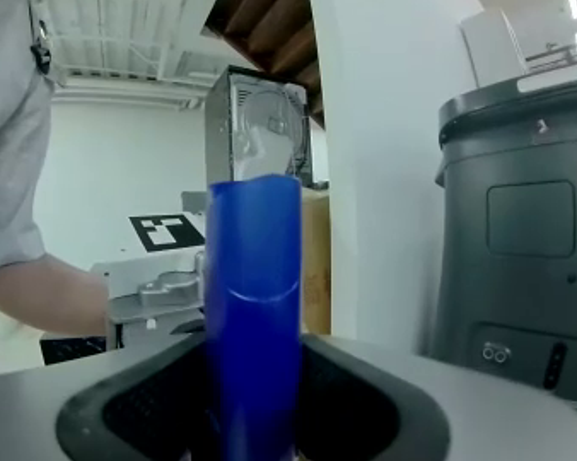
From the camera's point of view, is point x=183, y=186 more than 4 m away?
Answer:
No
Let me know the depth of point x=74, y=226.
Answer:
The camera is 2.41 m from point x=74, y=226.
Point x=238, y=255 and point x=69, y=79: distance?
Answer:
Best guess: 3.56 m.
